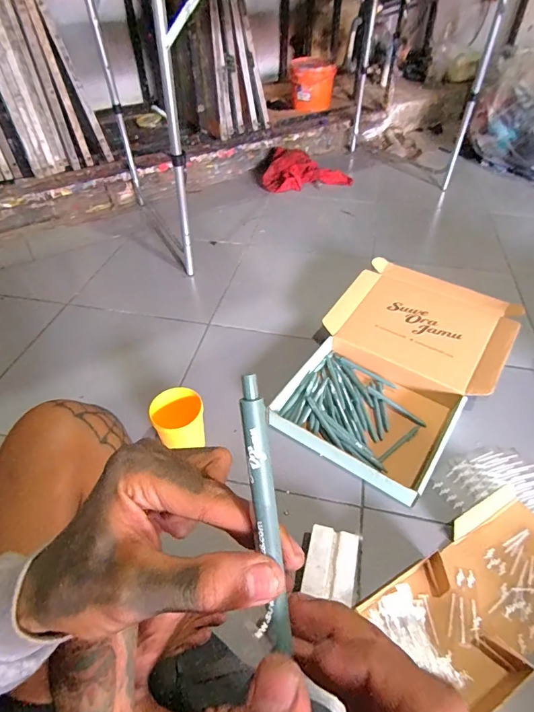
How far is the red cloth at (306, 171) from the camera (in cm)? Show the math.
Edges: (260, 185), (350, 176)
Physical size ~ 37.2 cm
Size in the image = sqrt((350 - 260)**2 + (185 - 176)**2) = 90 px
Focal length ~ 390 px
Depth = focal length * physical size / size in the image = 390 * 37.2 / 90 = 161.2 cm
